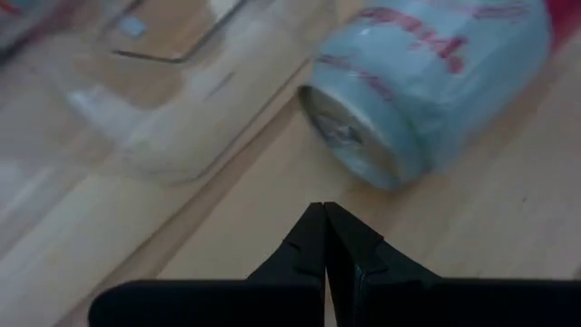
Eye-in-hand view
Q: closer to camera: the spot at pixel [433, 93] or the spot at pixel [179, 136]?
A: the spot at pixel [433, 93]
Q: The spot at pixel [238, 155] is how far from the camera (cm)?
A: around 15.5 centimeters
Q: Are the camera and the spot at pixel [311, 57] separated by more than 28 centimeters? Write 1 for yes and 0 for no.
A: 0
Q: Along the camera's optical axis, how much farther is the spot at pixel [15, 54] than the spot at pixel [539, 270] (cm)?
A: around 6.9 centimeters
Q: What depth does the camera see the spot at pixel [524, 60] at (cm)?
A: around 9.8 centimeters
